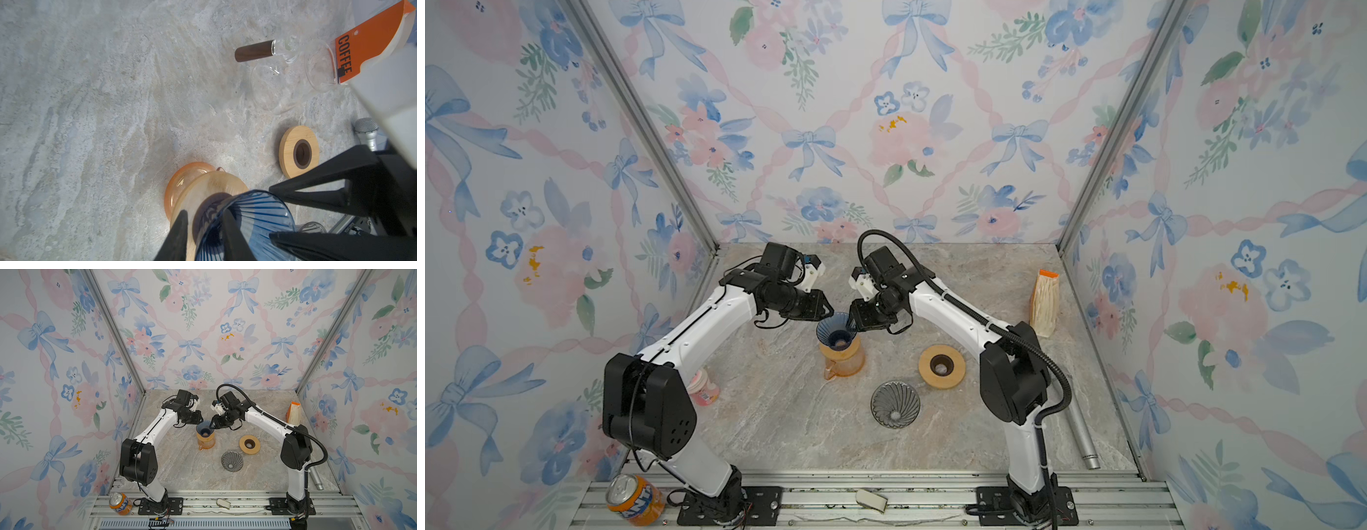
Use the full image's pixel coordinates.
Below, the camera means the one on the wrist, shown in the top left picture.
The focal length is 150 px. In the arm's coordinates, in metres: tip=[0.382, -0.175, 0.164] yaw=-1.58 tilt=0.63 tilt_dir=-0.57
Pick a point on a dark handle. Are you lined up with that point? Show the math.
Dark handle: pixel (252, 51)
Going straight down, the gripper lands at: (183, 191)
Gap right in the image ≈ 0.120 m
Gap up in the image ≈ 0.180 m
Image right, in the arm's axes = (cos(yaw), sin(yaw)) = (cos(-1.58), sin(-1.58)) = (-0.009, -1.000)
Image up, in the arm's axes = (-sin(yaw), cos(yaw)) = (1.000, -0.009)
Move = gap right * image right + gap up * image up = 0.120 * (-0.009, -1.000) + 0.180 * (1.000, -0.009) = (0.179, -0.122) m
Goal = tip + move = (0.382, -0.175) + (0.179, -0.122) = (0.561, -0.297) m
Distance to move = sqrt(0.179^2 + (-0.122)^2) = 0.217 m
Lined up (within 0.02 m)? 0.217 >= 0.02, so no
